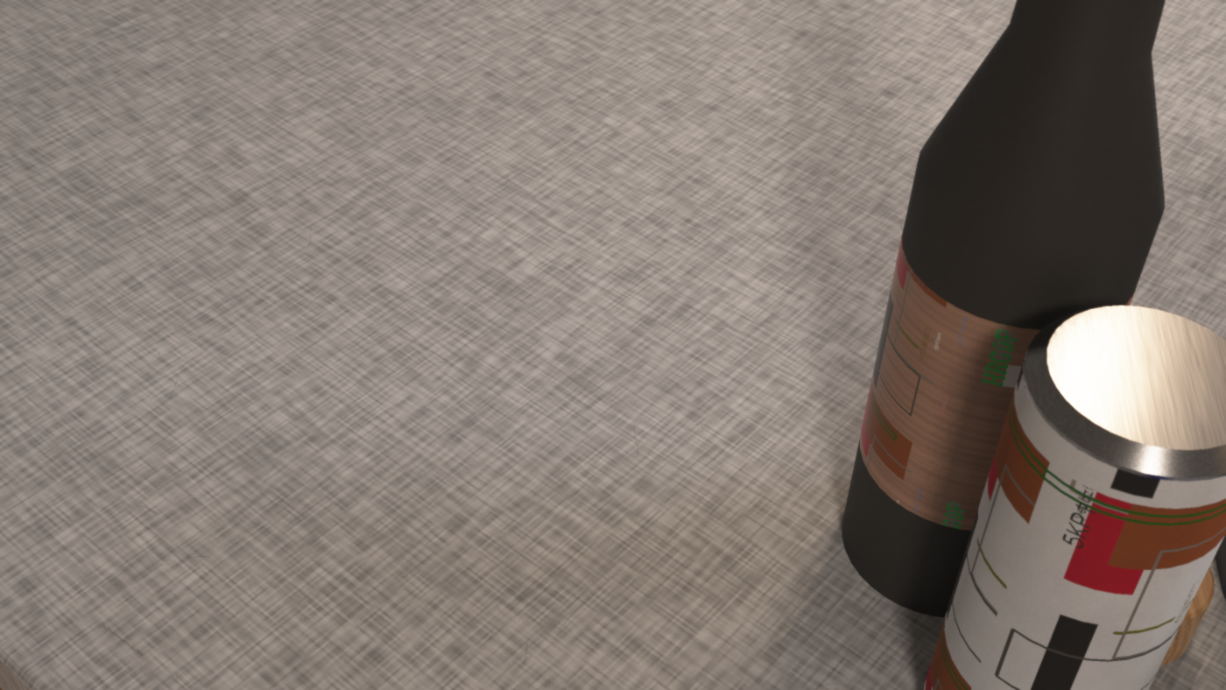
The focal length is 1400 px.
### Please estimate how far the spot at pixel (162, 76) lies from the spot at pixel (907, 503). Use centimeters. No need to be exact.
about 40 centimeters

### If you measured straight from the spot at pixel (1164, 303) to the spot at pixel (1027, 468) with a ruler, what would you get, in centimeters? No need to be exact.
about 25 centimeters

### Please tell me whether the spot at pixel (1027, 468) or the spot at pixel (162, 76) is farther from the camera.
the spot at pixel (162, 76)

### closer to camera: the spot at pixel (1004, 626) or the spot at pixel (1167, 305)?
the spot at pixel (1004, 626)

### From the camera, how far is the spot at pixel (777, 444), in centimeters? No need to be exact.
about 47 centimeters

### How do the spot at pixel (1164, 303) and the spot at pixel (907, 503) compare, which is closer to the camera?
the spot at pixel (907, 503)

